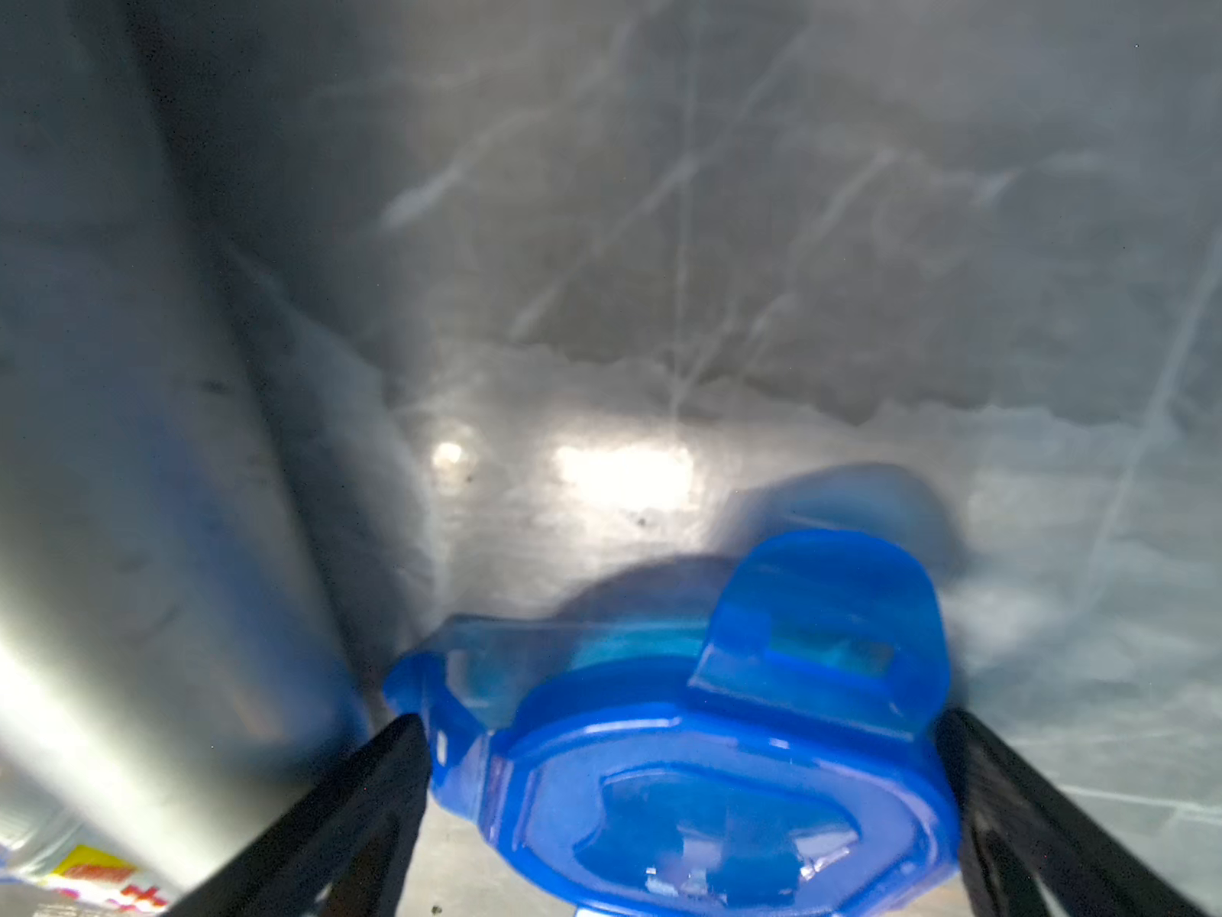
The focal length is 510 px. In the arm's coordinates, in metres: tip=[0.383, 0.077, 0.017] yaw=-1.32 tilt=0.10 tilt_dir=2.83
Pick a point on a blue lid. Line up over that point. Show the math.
Blue lid: at (736, 781)
Where the gripper would land: (686, 740)
Offset right in the image ≈ 0.009 m
Offset up in the image ≈ 0.002 m
Image right, in the arm's axes = (cos(yaw), sin(yaw)) = (cos(-1.32), sin(-1.32)) = (0.248, -0.969)
Image up, in the arm's axes = (-sin(yaw), cos(yaw)) = (0.969, 0.248)
Move = offset right × image right + offset up × image up = 0.009 × (0.248, -0.969) + 0.002 × (0.969, 0.248) = (0.004, -0.008) m
Goal = tip + move = (0.383, 0.077) + (0.004, -0.008) = (0.387, 0.069) m
Distance to move = √(0.004² + (-0.008)²) = 0.009 m
Lined up before the move (within 0.02 m)? 0.009 < 0.02, so yes
